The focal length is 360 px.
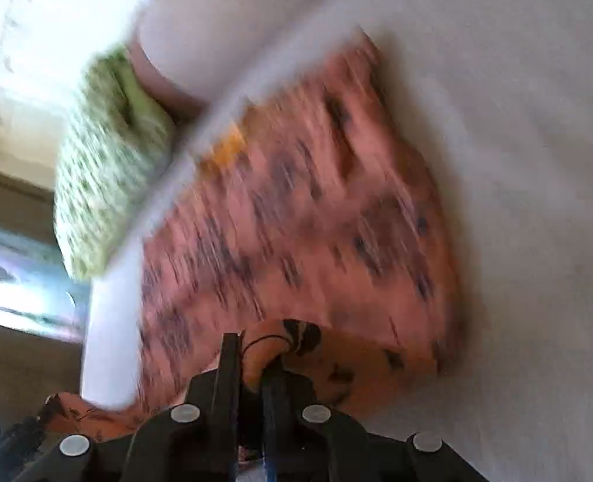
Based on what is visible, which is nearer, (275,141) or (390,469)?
(390,469)

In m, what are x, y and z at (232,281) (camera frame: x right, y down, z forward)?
(-0.070, 0.045, 0.391)

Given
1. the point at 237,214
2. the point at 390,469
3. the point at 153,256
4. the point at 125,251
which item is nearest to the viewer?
the point at 390,469

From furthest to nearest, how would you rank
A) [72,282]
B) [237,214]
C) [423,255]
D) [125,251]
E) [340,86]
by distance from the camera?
[72,282]
[125,251]
[237,214]
[340,86]
[423,255]

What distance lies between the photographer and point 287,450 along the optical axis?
71 millimetres

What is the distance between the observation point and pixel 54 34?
0.738 meters

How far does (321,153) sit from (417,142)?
0.090 metres

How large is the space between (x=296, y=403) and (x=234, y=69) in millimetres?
647

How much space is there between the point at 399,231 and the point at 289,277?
12.0 cm

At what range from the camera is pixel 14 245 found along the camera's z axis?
3.577ft

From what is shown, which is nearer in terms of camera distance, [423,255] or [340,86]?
[423,255]

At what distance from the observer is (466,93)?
0.838 feet

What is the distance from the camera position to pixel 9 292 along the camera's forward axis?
1.032 metres

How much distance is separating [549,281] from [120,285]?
2.524 feet

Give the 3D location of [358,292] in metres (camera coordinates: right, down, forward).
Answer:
(0.046, 0.038, 0.264)

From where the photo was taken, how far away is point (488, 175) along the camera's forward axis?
231 millimetres

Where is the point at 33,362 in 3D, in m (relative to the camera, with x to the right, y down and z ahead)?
(-0.979, 0.472, 1.035)

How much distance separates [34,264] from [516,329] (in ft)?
4.917

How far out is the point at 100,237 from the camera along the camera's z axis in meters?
0.769

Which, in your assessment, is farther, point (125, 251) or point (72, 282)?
point (72, 282)

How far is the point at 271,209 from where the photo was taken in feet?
1.199

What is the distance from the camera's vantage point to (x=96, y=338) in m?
0.759

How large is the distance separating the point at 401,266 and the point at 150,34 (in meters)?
0.670
